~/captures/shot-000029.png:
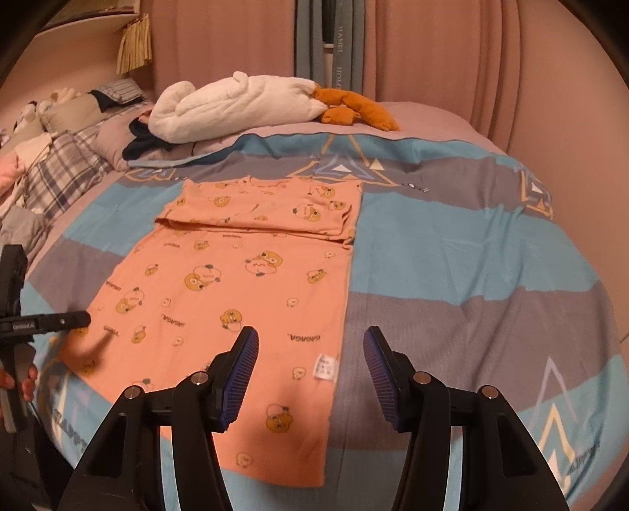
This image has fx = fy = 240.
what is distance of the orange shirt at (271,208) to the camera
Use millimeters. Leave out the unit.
394

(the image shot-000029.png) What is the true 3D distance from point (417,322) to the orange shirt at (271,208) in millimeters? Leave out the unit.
288

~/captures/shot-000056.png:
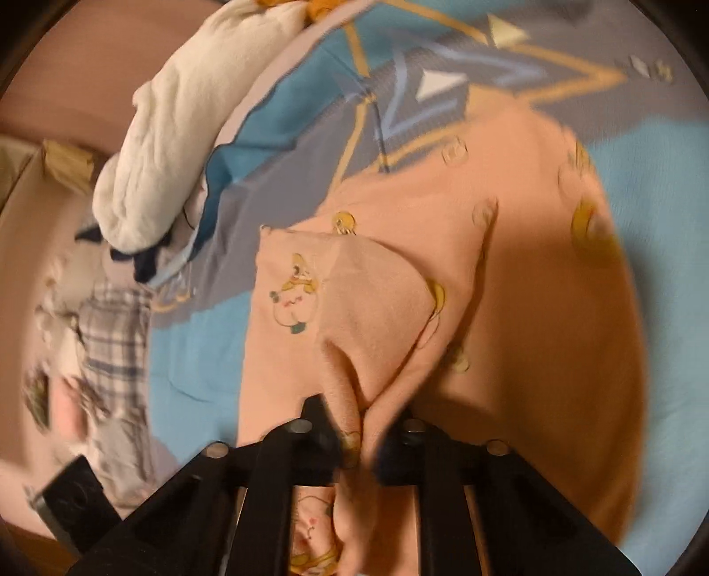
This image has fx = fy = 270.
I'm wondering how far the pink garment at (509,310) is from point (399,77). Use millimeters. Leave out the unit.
210

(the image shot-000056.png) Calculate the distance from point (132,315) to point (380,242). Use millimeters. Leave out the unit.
951

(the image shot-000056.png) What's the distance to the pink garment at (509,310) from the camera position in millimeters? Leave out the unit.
86

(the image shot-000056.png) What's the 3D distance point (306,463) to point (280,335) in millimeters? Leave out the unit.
94

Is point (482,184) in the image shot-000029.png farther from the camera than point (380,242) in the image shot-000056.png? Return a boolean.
True

